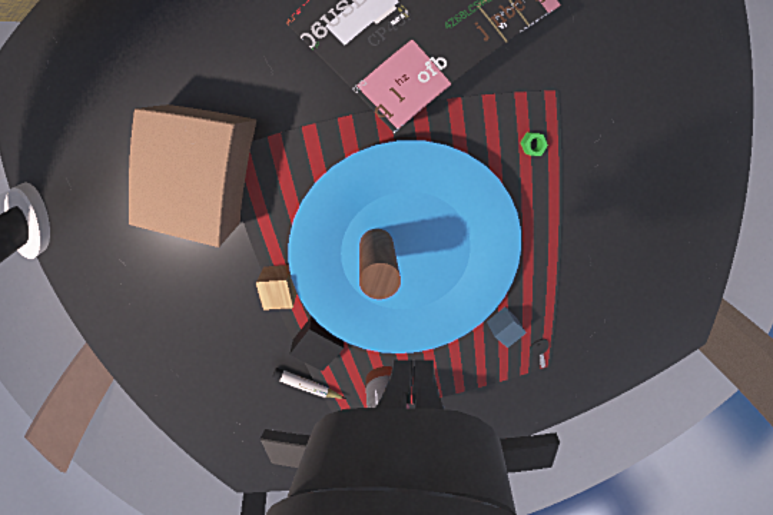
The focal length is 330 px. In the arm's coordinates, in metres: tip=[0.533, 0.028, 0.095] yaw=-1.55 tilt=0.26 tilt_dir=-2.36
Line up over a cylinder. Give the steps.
Cylinder: pixel (378, 265)
Spot straight below the gripper: (396, 279)
Gap right in the image ~ -0.011 m
Gap up in the image ~ 0.012 m
Image right, in the arm's axes = (cos(yaw), sin(yaw)) = (cos(-1.55), sin(-1.55)) = (0.021, -1.000)
Image up, in the arm's axes = (-sin(yaw), cos(yaw)) = (1.000, 0.021)
Move = gap right * image right + gap up * image up = -0.011 * (0.021, -1.000) + 0.012 * (1.000, 0.021) = (0.012, 0.011) m
Goal = tip + move = (0.533, 0.028) + (0.012, 0.011) = (0.545, 0.039) m
Length of the move = sqrt(0.012**2 + 0.011**2) = 0.016 m
Lined up before moving (within 0.02 m)? 0.016 < 0.02, so yes
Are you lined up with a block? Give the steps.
Block: pixel (315, 345)
Spot straight below the gripper: (396, 279)
Gap right in the image ~ -0.081 m
Gap up in the image ~ -0.091 m
Image right, in the arm's axes = (cos(yaw), sin(yaw)) = (cos(-1.55), sin(-1.55)) = (0.021, -1.000)
Image up, in the arm's axes = (-sin(yaw), cos(yaw)) = (1.000, 0.021)
Move = gap right * image right + gap up * image up = -0.081 * (0.021, -1.000) + (-0.091) * (1.000, 0.021) = (-0.093, 0.079) m
Goal = tip + move = (0.533, 0.028) + (-0.093, 0.079) = (0.440, 0.107) m
Length of the move = sqrt((-0.093)**2 + 0.079**2) = 0.122 m
Lined up (within 0.02 m)? 0.122 >= 0.02, so no
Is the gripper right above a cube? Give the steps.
Cube: pixel (276, 288)
Spot straight below the gripper: (396, 279)
Gap right in the image ~ -0.100 m
Gap up in the image ~ -0.021 m
Image right, in the arm's axes = (cos(yaw), sin(yaw)) = (cos(-1.55), sin(-1.55)) = (0.021, -1.000)
Image up, in the arm's axes = (-sin(yaw), cos(yaw)) = (1.000, 0.021)
Move = gap right * image right + gap up * image up = -0.100 * (0.021, -1.000) + (-0.021) * (1.000, 0.021) = (-0.023, 0.100) m
Goal = tip + move = (0.533, 0.028) + (-0.023, 0.100) = (0.510, 0.128) m
Length of the move = sqrt((-0.023)**2 + 0.100**2) = 0.103 m
Lined up (within 0.02 m)? 0.103 >= 0.02, so no
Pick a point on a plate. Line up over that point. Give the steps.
Plate: pixel (431, 238)
Spot straight below the gripper: (396, 279)
Gap right in the image ~ 0.037 m
Gap up in the image ~ 0.000 m
Image right, in the arm's axes = (cos(yaw), sin(yaw)) = (cos(-1.55), sin(-1.55)) = (0.021, -1.000)
Image up, in the arm's axes = (-sin(yaw), cos(yaw)) = (1.000, 0.021)
Move = gap right * image right + gap up * image up = 0.037 * (0.021, -1.000) + 0.000 * (1.000, 0.021) = (0.001, -0.037) m
Goal = tip + move = (0.533, 0.028) + (0.001, -0.037) = (0.534, -0.009) m
Length of the move = sqrt(0.001**2 + (-0.037)**2) = 0.037 m
Lined up before moving (within 0.02 m)? 0.037 >= 0.02, so no
